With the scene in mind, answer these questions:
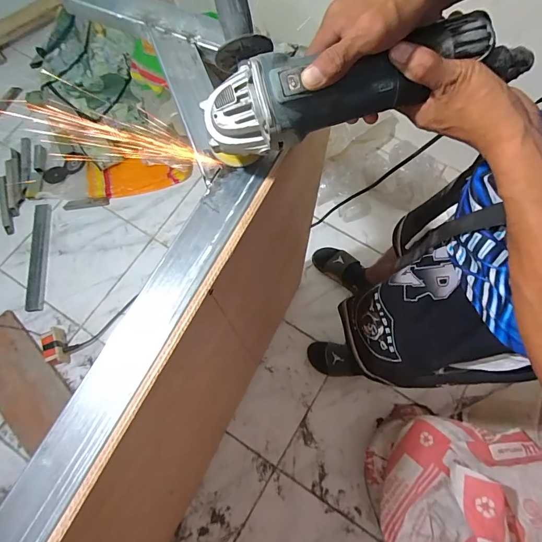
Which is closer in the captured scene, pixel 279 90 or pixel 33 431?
pixel 279 90

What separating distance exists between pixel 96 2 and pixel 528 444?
44.66 inches

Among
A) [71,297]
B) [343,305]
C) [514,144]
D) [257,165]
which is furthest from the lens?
[71,297]

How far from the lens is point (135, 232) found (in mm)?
1256

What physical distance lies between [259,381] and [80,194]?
0.900 meters

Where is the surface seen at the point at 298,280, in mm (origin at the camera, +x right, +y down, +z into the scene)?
(99, 34, 1263)

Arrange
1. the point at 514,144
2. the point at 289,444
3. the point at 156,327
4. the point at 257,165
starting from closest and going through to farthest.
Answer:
the point at 514,144
the point at 156,327
the point at 257,165
the point at 289,444

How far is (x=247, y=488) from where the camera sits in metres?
1.038

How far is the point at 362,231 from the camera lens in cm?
126.5

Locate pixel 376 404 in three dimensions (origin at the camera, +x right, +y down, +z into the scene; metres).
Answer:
(0.327, 0.413, 1.101)

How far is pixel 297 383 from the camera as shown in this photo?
3.677 feet

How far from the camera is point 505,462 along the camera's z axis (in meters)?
0.756

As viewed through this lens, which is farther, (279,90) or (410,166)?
(410,166)

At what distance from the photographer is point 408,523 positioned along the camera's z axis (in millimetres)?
791

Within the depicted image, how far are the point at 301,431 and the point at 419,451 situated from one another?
34.8cm

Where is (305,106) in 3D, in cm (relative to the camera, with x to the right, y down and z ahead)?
(2.9, -14.0, 30.1)

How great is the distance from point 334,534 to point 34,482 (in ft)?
3.243

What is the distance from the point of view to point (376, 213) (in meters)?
1.271

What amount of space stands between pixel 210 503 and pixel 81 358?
59.2cm

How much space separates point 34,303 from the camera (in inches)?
46.26

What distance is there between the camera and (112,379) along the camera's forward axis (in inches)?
12.59

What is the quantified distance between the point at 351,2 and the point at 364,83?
5.9 centimetres

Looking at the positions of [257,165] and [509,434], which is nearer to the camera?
[257,165]
